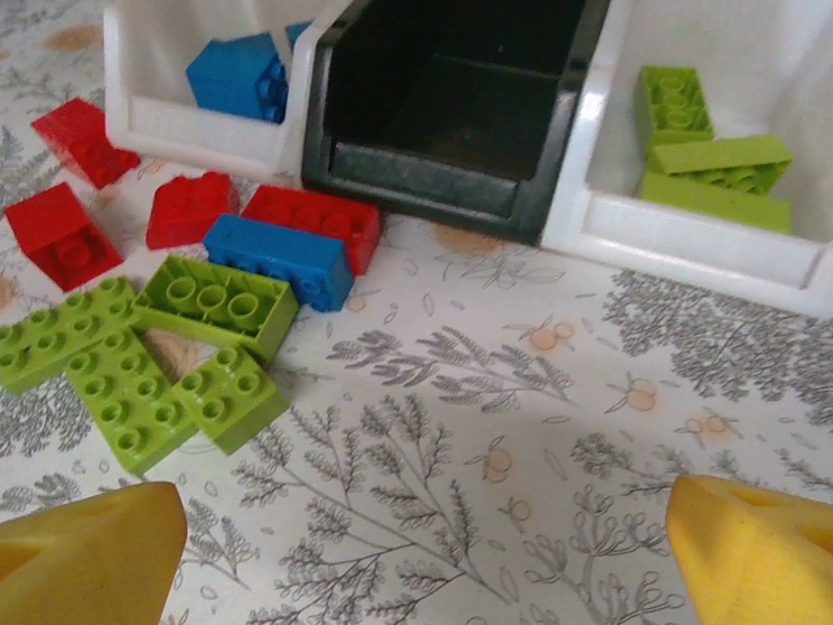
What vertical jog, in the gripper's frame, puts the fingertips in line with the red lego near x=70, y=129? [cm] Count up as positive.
4.5
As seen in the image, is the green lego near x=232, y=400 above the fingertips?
yes
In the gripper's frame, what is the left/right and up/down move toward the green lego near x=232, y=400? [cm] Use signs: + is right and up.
(-7.4, -4.4)
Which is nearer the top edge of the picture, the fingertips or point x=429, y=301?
point x=429, y=301
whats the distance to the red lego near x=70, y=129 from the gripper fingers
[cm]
30.4
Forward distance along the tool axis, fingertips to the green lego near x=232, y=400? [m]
0.097
